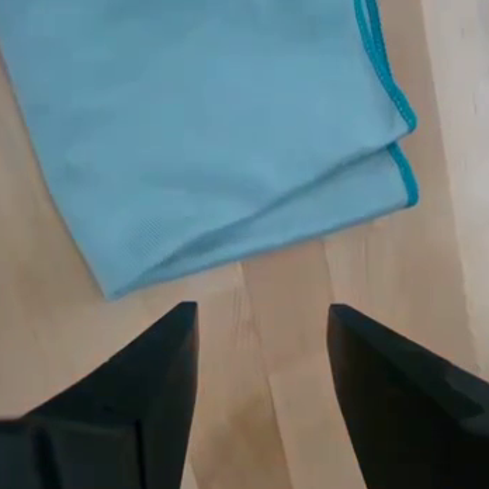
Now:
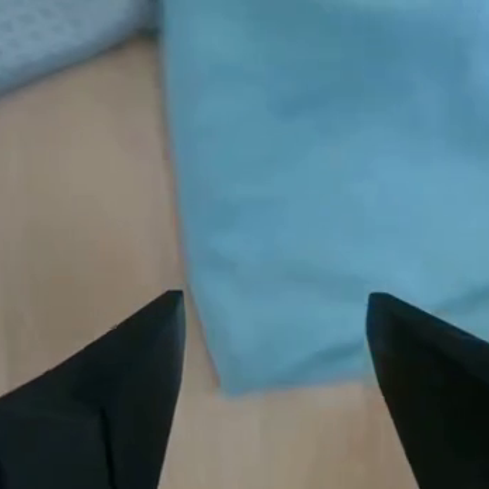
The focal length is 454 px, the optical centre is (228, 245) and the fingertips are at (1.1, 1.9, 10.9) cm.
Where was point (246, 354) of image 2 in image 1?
[120, 258]
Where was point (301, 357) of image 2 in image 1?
[172, 252]
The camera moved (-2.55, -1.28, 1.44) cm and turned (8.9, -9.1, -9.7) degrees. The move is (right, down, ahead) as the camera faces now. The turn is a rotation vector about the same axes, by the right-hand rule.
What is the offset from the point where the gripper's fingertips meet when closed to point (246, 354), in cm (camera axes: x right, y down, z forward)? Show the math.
Match in image 1: (120, 258)
Lens distortion: small
Corrected for the turn = (120, 258) rotated by (-8.9, 9.1, 9.7) degrees = (186, 316)
Shift in x = 186 - 246 = -60 px
Pixels from centre = 186 - 228 = -42 px
Depth = (focal length * move right - pixels from centre * move ahead) / shift = (454 * (-2.55) - (-42) * 1.44) / (-60) = (-1157.7 - (-60.48)) / (-60) = -1097.22 / (-60) = 18.3 cm
Right of the camera = (x - centre x) * depth / focal length = (246 - 228) * 18.3 / 454 = 0.7 cm
Down from the camera = (y - centre y) * depth / focal length = (354 - 245) * 18.3 / 454 = 4.4 cm
Offset = (right, down, depth) - fingertips = (0.7, 4.4, 18.3) - (1.1, 1.9, 10.9) = (-0.4, 2.5, 7.4) cm
Would closing now pinch that exact spot? no
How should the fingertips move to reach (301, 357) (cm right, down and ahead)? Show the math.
Match in image 1: (172, 252)
Lens distortion: small
Corrected for the turn = (172, 252) rotated by (-8.9, 9.1, 9.7) degrees = (238, 319)
Shift in x = 238 - 301 = -63 px
Pixels from centre = 238 - 228 = 10 px
Depth = (focal length * move right - pixels from centre * move ahead) / shift = (454 * (-2.55) - 10 * 1.44) / (-63) = (-1157.7 - 14.4) / (-63) = -1172.1 / (-63) = 18.6 cm
Right of the camera = (x - centre x) * depth / focal length = (301 - 228) * 18.6 / 454 = 3.0 cm
Down from the camera = (y - centre y) * depth / focal length = (357 - 245) * 18.6 / 454 = 4.6 cm
Offset = (right, down, depth) - fingertips = (3.0, 4.6, 18.6) - (1.1, 1.9, 10.9) = (1.9, 2.7, 7.7) cm
Would closing now pinch that exact spot? no
